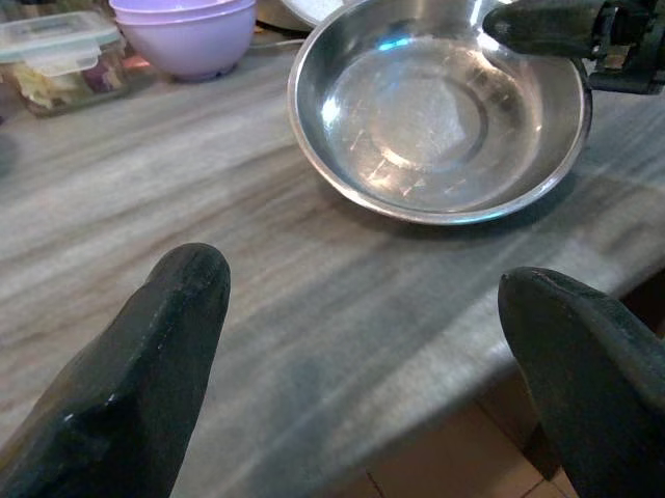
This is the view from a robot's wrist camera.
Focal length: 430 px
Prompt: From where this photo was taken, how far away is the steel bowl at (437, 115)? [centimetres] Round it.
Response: 25 centimetres

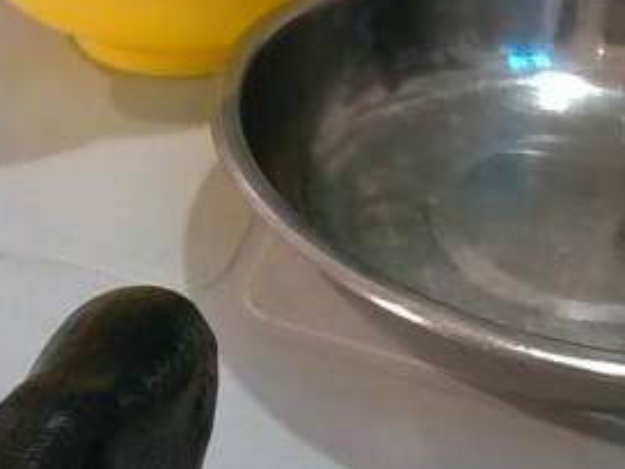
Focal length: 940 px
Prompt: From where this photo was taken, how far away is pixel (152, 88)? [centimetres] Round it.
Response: 25 centimetres

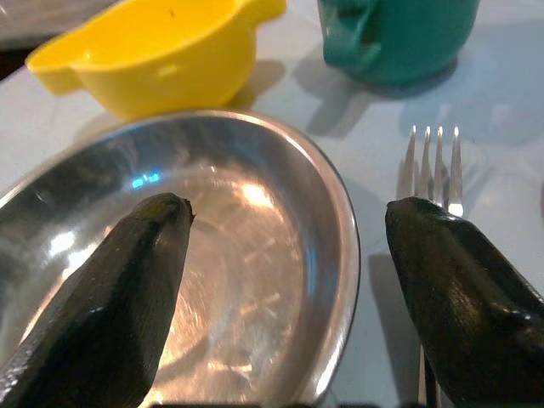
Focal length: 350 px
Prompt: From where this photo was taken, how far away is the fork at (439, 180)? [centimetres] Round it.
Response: 13 centimetres

